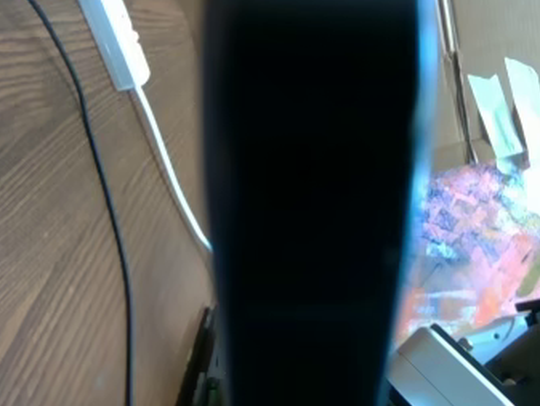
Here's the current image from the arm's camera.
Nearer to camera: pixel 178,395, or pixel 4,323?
Pixel 4,323, by the look of it.
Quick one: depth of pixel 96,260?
44.3 cm.
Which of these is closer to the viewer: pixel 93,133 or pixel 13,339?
Pretty sure it's pixel 13,339.
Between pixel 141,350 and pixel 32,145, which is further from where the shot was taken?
Pixel 141,350 sits farther back.
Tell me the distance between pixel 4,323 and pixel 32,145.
Roughly 13.6 cm.
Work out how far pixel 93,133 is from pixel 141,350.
Best guess: 20.2 cm.
